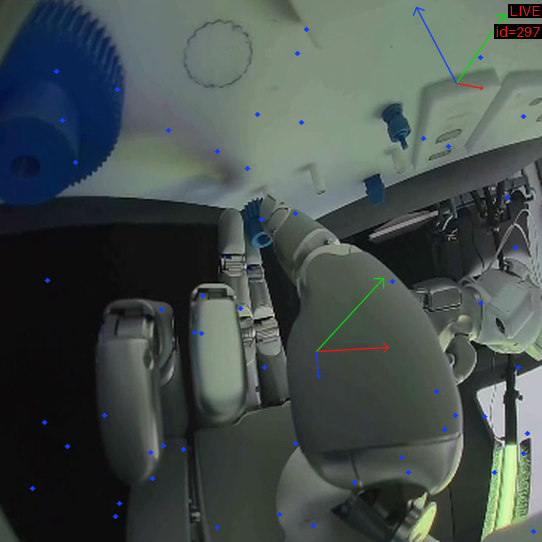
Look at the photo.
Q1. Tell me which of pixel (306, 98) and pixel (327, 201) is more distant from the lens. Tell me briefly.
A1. It would be pixel (327, 201).

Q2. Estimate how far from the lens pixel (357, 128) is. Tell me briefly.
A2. About 0.109 m.

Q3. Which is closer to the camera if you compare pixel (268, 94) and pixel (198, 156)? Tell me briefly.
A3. Should be pixel (268, 94).

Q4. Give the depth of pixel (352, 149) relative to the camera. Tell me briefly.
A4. The camera is 0.133 m from pixel (352, 149).

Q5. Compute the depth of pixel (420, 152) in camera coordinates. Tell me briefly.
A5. Somewhere near 0.131 m.

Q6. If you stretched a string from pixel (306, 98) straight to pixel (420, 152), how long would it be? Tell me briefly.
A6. approx 0.125 m

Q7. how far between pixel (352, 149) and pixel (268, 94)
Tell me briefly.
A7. Around 0.087 m, point to point.

